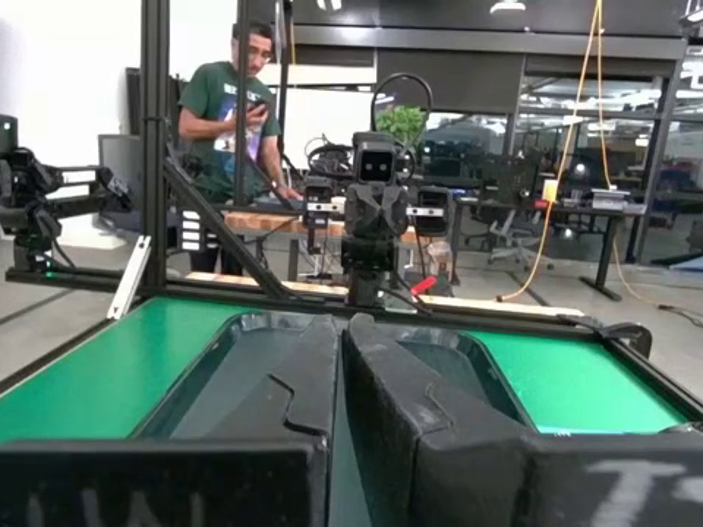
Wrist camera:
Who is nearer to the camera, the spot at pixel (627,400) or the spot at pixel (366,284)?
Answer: The spot at pixel (627,400)
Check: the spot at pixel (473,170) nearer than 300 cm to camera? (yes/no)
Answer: No
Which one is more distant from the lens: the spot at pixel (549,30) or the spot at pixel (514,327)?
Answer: The spot at pixel (549,30)
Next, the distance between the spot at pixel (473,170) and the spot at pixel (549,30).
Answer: 161 cm
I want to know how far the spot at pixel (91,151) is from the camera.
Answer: 388 cm
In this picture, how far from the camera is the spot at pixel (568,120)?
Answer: 474 cm
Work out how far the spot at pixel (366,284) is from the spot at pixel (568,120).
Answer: 466 cm
